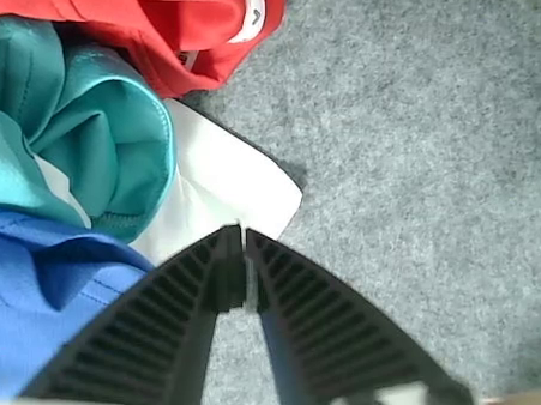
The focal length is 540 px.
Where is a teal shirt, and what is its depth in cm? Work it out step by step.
Location: (46, 115)
Edge pixels: (18, 209), (54, 30)
Size in pixels = √((54 - 18)² + (209 - 30)²) = 183 px
Physical size ≈ 5.4 cm
Depth = focal length · physical size / size in pixels = 540 · 5.4 / 183 = 15.9 cm
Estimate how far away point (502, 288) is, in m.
0.241
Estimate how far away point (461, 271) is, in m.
0.241
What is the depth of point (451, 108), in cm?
22.5
